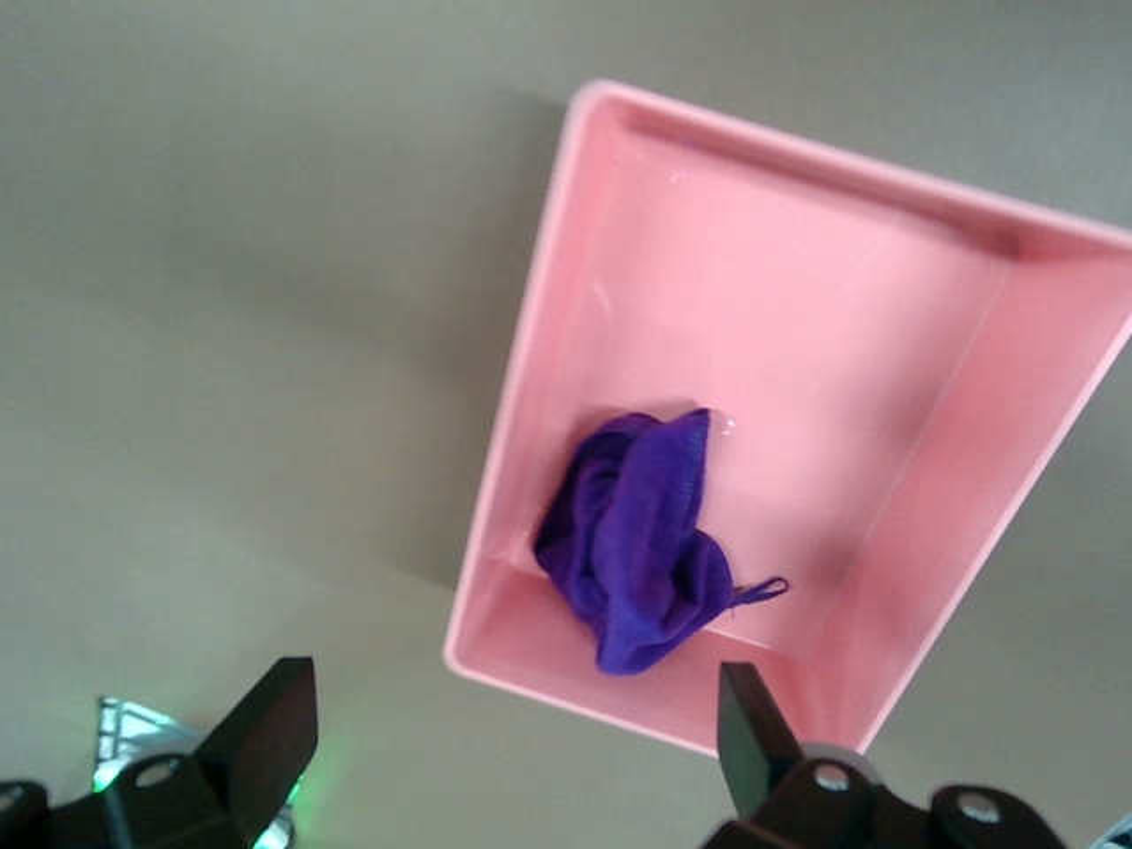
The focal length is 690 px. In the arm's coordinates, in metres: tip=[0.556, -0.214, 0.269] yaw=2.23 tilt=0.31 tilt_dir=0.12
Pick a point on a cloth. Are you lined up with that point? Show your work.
Cloth: at (634, 540)
Spot straight below the gripper: (620, 359)
Offset right in the picture ≈ 0.015 m
Offset up in the picture ≈ -0.084 m
Picture right, in the arm's axes = (cos(yaw), sin(yaw)) = (cos(2.23), sin(2.23)) = (-0.612, 0.790)
Picture up, in the arm's axes = (-sin(yaw), cos(yaw)) = (-0.790, -0.612)
Move = offset right × picture right + offset up × picture up = 0.015 × (-0.612, 0.790) + (-0.084) × (-0.790, -0.612) = (0.057, 0.063) m
New position = tip + move = (0.556, -0.214) + (0.057, 0.063) = (0.613, -0.151) m
Length of the move = √(0.057² + 0.063²) = 0.085 m
Lined up (within 0.02 m)? 0.085 ≥ 0.02, so no
